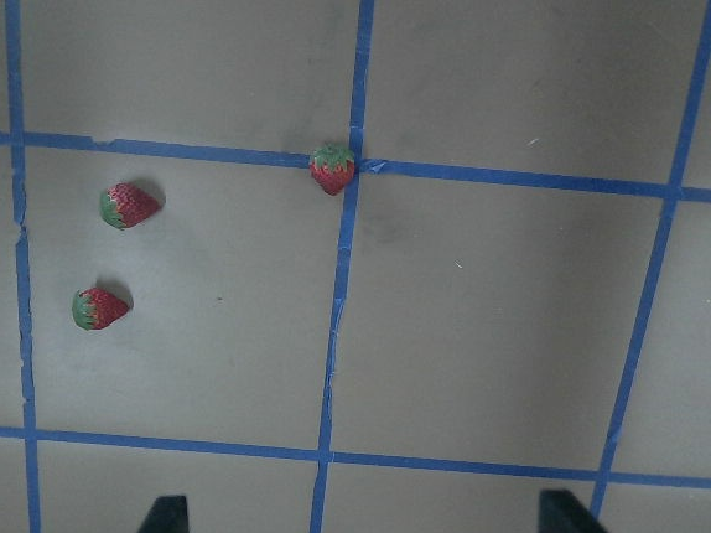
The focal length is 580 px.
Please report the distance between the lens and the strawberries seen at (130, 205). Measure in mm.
396

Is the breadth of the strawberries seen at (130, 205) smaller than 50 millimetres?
yes

